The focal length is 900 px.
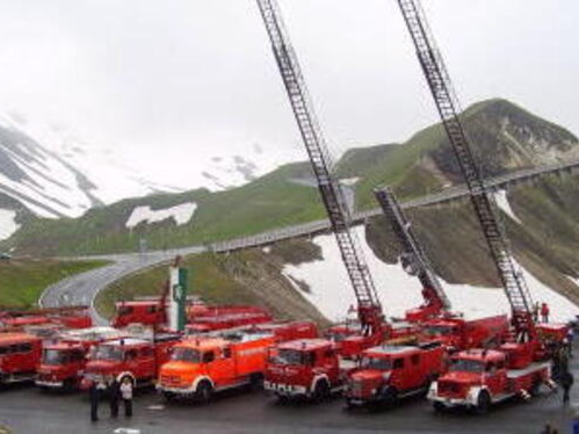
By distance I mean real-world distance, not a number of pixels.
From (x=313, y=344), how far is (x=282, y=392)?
2.49 metres

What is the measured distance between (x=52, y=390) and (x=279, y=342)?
10484 millimetres

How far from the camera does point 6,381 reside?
135ft

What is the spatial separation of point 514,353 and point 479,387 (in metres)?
5.22

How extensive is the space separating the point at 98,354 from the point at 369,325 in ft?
52.9

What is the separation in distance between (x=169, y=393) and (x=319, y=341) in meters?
6.70

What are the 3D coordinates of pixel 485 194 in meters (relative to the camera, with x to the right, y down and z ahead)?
(10.96, -1.27, 50.73)

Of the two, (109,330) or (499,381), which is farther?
(109,330)

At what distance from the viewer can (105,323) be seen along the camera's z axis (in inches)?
2349

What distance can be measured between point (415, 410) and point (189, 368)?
9247 millimetres

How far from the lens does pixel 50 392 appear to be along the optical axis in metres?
40.1

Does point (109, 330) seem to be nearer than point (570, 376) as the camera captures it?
No

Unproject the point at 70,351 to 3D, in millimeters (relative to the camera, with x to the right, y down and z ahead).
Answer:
(-9823, 6005, 40064)

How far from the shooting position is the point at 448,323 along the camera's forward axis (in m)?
47.6

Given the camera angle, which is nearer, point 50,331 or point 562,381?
point 562,381

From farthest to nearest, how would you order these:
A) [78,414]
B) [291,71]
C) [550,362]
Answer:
[291,71] > [550,362] > [78,414]

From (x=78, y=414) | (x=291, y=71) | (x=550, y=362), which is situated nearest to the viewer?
(x=78, y=414)

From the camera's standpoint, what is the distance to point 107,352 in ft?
128

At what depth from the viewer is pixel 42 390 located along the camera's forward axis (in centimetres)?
4052

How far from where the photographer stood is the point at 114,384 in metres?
34.9

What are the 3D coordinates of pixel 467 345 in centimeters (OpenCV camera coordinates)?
(918, 663, 4689)

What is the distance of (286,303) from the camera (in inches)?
2946

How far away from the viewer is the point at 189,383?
119ft
